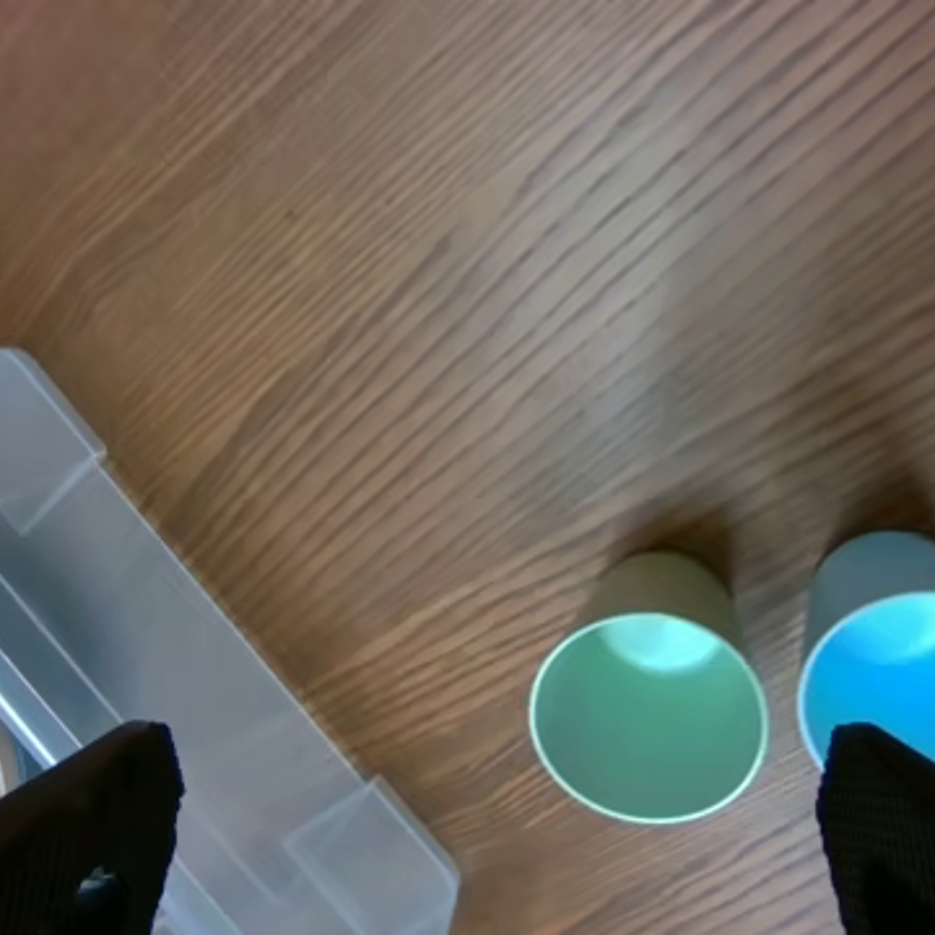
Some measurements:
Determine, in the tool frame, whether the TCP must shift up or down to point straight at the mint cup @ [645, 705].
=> Down.
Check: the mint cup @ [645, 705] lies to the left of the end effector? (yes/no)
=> No
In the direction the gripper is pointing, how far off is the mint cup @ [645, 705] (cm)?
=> Approximately 19.1 cm.
